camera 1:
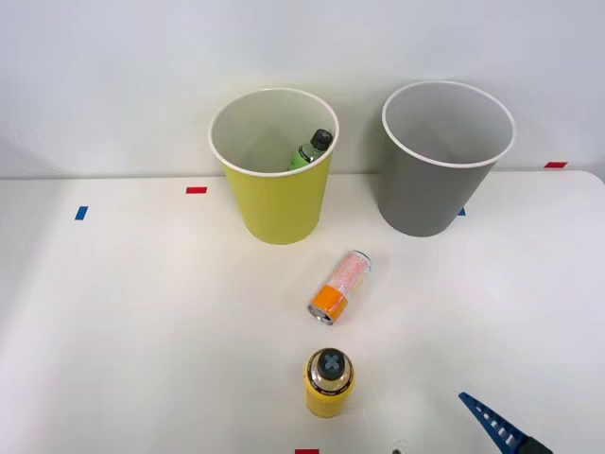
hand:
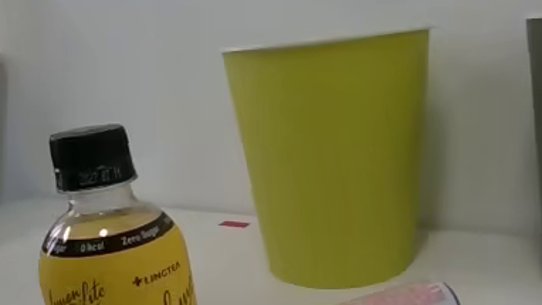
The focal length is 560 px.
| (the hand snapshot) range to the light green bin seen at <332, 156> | 48.9 centimeters. |
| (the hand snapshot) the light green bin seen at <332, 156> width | 16.6 centimeters. |
